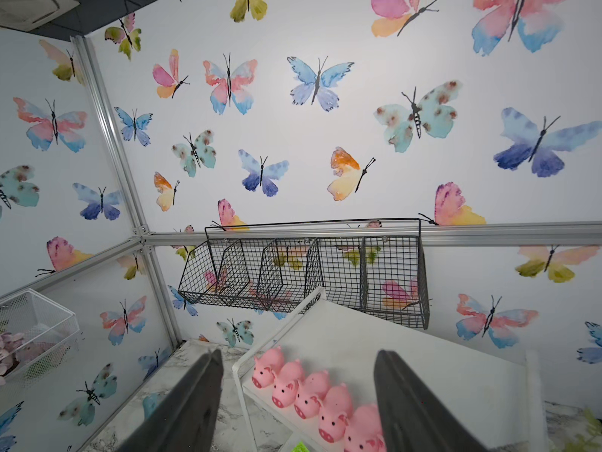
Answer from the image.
> Straight-line distance, pixel [134, 77] to pixel [473, 264]? Measure in cm. Spell it out.
Ninety-four centimetres
> Say the depth of pixel [305, 198]. Measure in cm. Spell it out.
Sixty-three centimetres
> Find the real distance, not the image one, between pixel [345, 176] and pixel [558, 287]. Measure in cm. Spell it out.
Forty-seven centimetres
> What distance is pixel [22, 373] from the camera at? Measure in cm. Spell it out.
Forty-four centimetres
> Estimate how far from the lens pixel [473, 264] is. Measure in cm. Spell it out.
Fifty-six centimetres
> Give an estimate of the distance between pixel [22, 373] and pixel [305, 198]. Measure in cm. Spell it out.
Sixty-three centimetres
> depth of pixel [114, 178]
Measure in cm. Spell it out.
Seventy-six centimetres
> Pixel [345, 176] is how far from the camera? Measure in cm. Spell it out.
Fifty-eight centimetres
